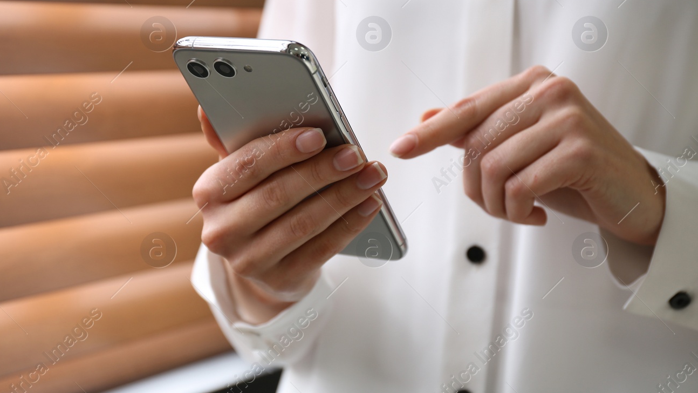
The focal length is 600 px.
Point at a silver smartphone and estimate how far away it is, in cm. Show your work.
Pixel: (275, 107)
Opposite edges: (187, 36), (406, 242)
Size in the image = sqrt((406 - 187)^2 + (242 - 36)^2) = 301 px
Actual size ≈ 14.8 cm
Depth = focal length * actual size / size in the image = 600 * 14.8 / 301 = 29.5 cm
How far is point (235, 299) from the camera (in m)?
0.407
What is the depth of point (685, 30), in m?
0.343
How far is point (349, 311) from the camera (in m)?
0.415
